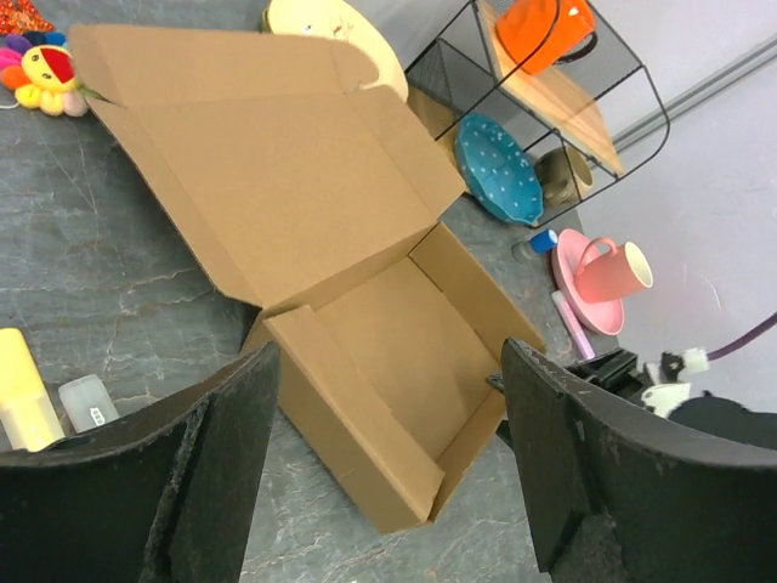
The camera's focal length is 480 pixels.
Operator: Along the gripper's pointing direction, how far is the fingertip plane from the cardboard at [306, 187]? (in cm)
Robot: 26.4 cm
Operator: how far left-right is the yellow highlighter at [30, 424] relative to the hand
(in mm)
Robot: 202 mm left
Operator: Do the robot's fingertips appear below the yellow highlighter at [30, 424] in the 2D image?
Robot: no
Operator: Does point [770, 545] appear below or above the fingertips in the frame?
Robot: below
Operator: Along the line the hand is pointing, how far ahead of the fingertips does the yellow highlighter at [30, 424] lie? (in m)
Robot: 0.031 m
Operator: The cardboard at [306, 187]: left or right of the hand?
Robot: left
